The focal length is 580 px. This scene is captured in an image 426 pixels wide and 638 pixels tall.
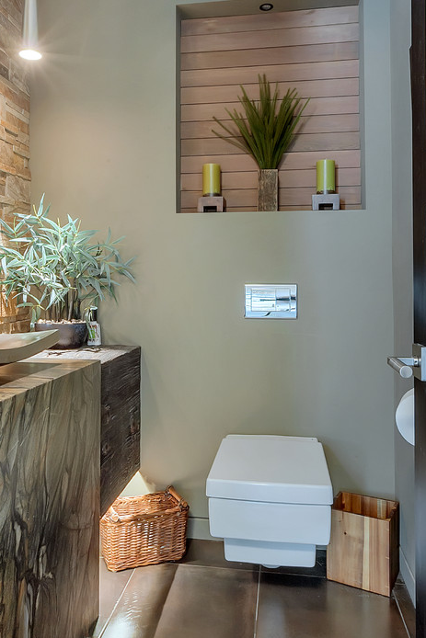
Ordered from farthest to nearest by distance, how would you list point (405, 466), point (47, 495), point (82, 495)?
point (405, 466), point (82, 495), point (47, 495)

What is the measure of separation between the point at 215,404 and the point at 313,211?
86 centimetres

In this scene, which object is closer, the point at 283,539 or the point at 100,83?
the point at 283,539

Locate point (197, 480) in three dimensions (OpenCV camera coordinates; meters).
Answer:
(-0.07, 0.65, 2.37)

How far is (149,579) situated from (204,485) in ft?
1.48

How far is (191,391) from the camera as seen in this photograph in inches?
92.6

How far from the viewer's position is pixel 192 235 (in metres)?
2.33

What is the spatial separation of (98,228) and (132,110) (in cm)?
51

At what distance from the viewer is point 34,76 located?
2396mm

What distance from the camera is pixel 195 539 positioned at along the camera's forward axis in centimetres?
238

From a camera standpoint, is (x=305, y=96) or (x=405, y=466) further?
(x=305, y=96)

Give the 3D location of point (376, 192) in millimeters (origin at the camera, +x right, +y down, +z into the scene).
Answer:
(628, -488, 2233)

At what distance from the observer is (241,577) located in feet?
6.92

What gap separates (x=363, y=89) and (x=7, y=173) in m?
1.45

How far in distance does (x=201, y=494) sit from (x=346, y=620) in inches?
28.5

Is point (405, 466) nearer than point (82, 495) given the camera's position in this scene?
No

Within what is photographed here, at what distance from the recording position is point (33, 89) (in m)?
2.40

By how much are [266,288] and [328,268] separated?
250 mm

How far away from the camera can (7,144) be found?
223cm

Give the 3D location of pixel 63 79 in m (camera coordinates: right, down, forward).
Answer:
(-0.64, -1.02, 2.38)

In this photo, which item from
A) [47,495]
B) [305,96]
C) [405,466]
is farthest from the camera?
[305,96]

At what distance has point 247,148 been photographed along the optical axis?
8.21 feet

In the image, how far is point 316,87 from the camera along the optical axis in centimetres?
245
